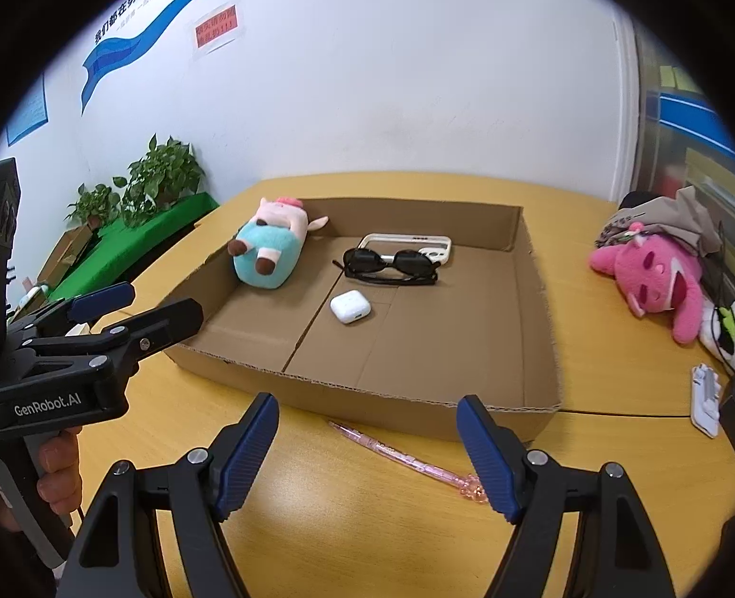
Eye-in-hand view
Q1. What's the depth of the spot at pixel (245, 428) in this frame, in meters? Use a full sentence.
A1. In camera coordinates, the spot at pixel (245, 428) has a depth of 0.084 m.

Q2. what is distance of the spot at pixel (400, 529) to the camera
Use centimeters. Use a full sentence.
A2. Seen from the camera, the spot at pixel (400, 529) lies at a depth of 17.4 cm.

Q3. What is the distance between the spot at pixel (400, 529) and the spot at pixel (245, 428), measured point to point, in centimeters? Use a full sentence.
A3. The vector from the spot at pixel (400, 529) to the spot at pixel (245, 428) has a length of 17.4 cm.

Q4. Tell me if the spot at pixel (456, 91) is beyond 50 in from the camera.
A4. No

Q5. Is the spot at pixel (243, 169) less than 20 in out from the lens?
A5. No

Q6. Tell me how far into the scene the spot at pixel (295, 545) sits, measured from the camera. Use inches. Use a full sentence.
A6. In this image, the depth of the spot at pixel (295, 545) is roughly 6.6 in.

